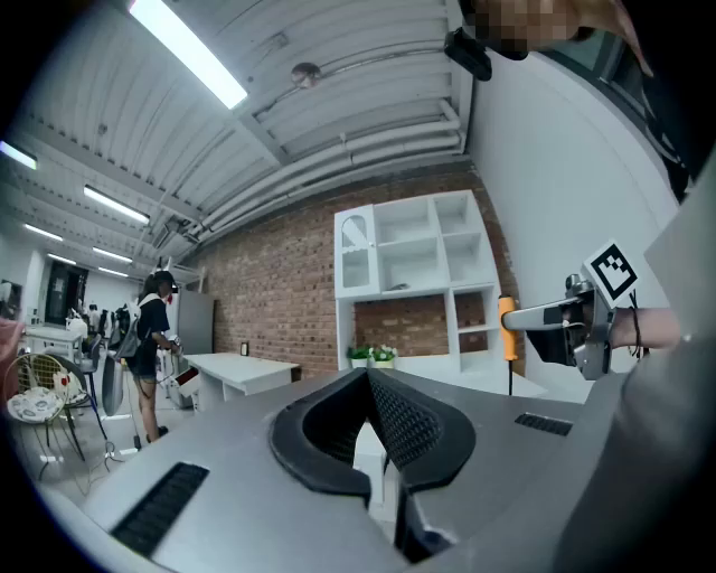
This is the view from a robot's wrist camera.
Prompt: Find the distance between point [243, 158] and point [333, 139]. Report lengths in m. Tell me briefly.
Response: About 1.08 m.

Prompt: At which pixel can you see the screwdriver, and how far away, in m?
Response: [509, 343], 0.19 m

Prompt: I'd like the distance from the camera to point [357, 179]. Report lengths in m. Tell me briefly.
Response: I'd say 1.66 m.

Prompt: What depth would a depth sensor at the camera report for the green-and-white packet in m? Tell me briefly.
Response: No green-and-white packet in view, so I can't say.

